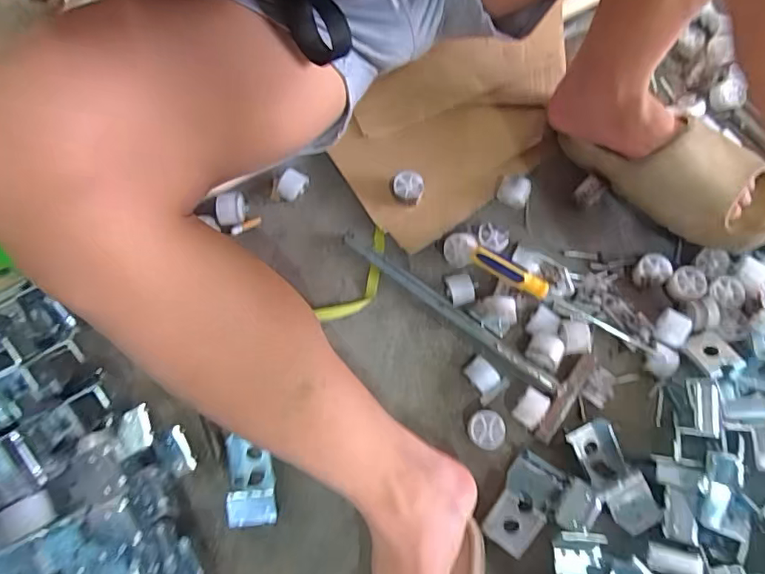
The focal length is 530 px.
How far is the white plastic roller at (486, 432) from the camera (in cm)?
54.5
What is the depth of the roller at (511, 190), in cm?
62.2
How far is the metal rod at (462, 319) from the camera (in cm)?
58.7
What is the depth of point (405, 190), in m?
0.597
